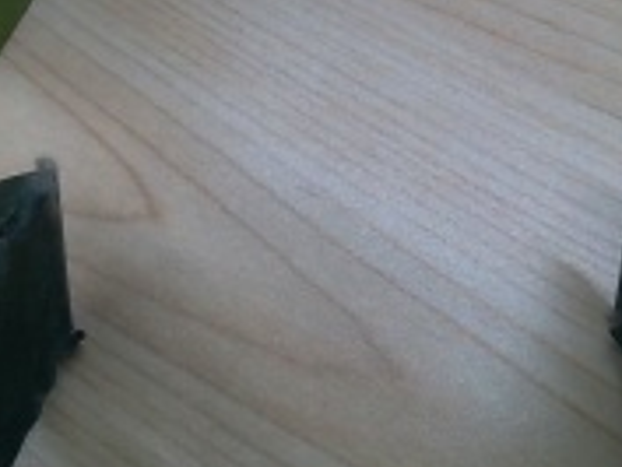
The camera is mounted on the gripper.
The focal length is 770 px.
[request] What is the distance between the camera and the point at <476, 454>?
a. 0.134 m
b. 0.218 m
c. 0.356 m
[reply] a.
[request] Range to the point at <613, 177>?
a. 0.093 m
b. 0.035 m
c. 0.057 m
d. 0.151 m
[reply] d.
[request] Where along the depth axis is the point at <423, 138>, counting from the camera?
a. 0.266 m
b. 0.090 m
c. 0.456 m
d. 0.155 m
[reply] d.
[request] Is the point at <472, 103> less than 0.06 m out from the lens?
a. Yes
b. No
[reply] b.
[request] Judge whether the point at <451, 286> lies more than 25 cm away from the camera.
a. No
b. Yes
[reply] a.
